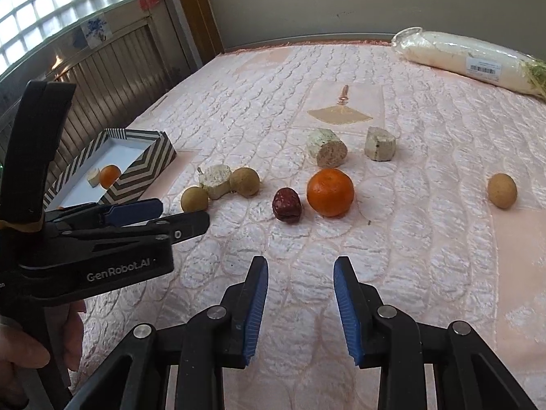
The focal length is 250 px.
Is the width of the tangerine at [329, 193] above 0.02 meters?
yep
